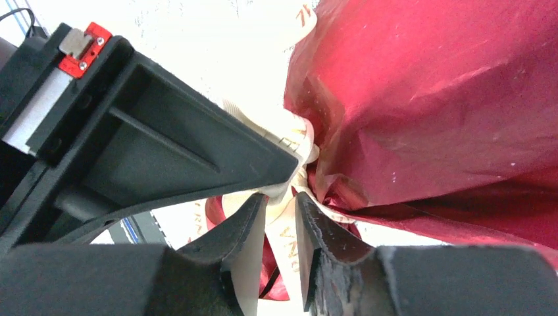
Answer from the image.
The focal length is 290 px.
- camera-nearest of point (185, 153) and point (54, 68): point (54, 68)
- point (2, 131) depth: 0.09 m
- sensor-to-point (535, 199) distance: 0.13 m
